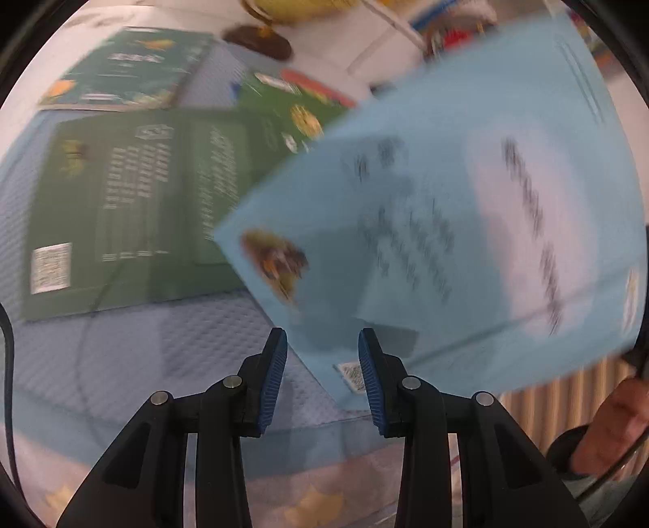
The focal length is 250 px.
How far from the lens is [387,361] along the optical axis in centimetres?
8.7

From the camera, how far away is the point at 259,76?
0.22 m

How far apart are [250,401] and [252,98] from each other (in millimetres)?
264

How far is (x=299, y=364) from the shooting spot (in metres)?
0.17

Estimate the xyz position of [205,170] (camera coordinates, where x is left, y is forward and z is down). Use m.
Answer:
(0.084, 0.157, -0.073)

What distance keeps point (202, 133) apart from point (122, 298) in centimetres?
13.8

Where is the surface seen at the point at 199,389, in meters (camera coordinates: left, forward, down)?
(0.075, 0.130, 0.073)

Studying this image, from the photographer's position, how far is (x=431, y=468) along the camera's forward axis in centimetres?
4.0

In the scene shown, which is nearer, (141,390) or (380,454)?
(141,390)

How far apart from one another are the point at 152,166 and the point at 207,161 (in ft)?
0.14

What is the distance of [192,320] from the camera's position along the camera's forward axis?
0.459 feet

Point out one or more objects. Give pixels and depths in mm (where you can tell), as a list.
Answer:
- dark green book [121,212]: 118 mm
- light blue book [446,243]
- blue mat [161,352]: 123 mm
- brighter green book [293,110]: 231 mm
- teal book [126,69]

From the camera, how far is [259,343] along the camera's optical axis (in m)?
0.16

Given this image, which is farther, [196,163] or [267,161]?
[267,161]

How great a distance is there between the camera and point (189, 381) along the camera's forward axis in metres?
0.13

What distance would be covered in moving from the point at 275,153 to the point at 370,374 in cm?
19.2

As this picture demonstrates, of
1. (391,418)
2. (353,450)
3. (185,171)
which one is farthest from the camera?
(353,450)

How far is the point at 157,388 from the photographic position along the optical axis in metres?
0.11
